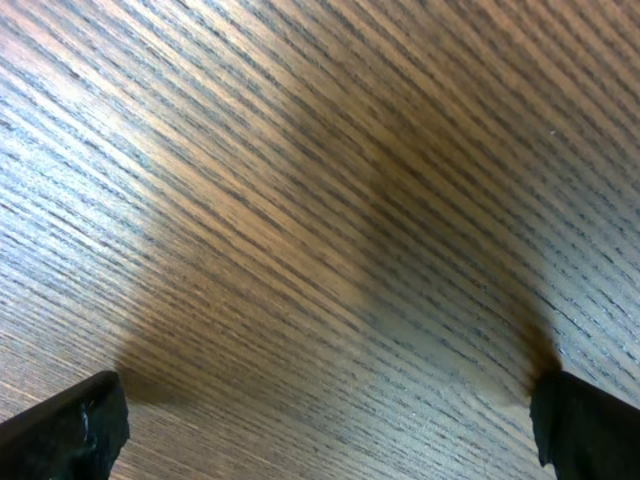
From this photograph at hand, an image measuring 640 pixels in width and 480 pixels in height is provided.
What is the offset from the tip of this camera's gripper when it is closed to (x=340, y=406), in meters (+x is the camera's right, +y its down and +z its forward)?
(0.002, 0.006, 0.008)

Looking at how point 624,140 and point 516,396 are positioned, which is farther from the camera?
point 516,396

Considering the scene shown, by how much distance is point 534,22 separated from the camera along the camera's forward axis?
6.7 centimetres

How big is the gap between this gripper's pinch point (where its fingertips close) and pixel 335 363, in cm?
0.7

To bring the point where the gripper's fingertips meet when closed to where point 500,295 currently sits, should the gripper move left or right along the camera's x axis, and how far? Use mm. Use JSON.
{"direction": "right", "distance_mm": 34}

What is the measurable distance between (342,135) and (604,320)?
0.230 feet

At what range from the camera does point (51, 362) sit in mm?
101

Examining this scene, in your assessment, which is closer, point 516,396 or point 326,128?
point 326,128

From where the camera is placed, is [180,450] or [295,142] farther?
[180,450]

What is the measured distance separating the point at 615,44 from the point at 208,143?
0.071 meters

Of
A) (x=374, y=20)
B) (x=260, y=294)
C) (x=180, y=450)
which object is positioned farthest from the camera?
(x=180, y=450)

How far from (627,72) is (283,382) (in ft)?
0.299

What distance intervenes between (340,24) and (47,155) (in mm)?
57

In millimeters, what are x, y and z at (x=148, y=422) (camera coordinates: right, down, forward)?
(-42, 45, 108)

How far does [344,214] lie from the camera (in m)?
0.082

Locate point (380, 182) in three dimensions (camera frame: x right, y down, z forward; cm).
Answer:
(1.1, -1.1, 7.9)

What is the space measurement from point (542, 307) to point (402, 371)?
0.109 feet

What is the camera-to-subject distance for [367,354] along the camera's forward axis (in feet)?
0.315

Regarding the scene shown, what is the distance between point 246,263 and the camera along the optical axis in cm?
8.8

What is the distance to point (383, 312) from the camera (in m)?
0.091

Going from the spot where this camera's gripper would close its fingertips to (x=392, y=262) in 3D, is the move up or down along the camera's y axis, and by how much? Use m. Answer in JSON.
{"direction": "up", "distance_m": 0.030}

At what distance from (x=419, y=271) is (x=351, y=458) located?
0.056 metres

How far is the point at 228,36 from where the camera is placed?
71 millimetres

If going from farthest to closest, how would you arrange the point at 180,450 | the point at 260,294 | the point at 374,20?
the point at 180,450
the point at 260,294
the point at 374,20

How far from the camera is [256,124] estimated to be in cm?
7.6

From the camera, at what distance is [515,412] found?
0.103m

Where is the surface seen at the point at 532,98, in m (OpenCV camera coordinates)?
(0.036, -0.024, 0.072)
